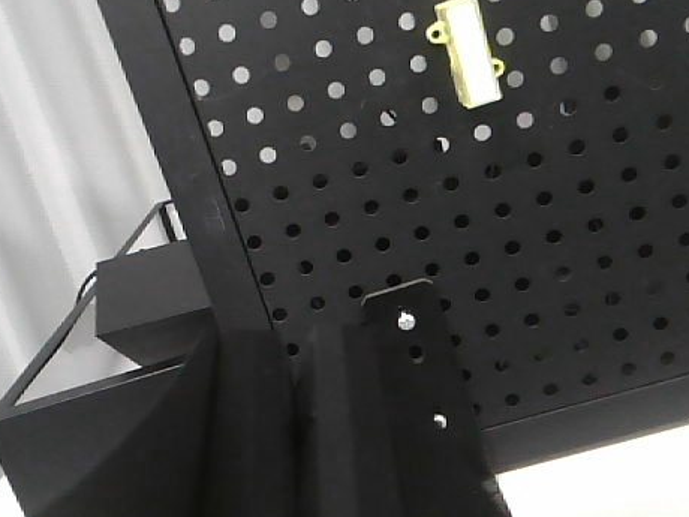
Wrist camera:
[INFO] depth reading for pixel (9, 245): 101.6 centimetres.
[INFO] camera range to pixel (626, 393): 31.5 centimetres.
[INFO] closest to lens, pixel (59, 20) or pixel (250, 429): Pixel (250, 429).
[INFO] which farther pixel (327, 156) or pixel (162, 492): Pixel (327, 156).
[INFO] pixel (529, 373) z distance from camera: 31.0 centimetres.
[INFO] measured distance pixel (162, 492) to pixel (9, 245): 104.8 centimetres.
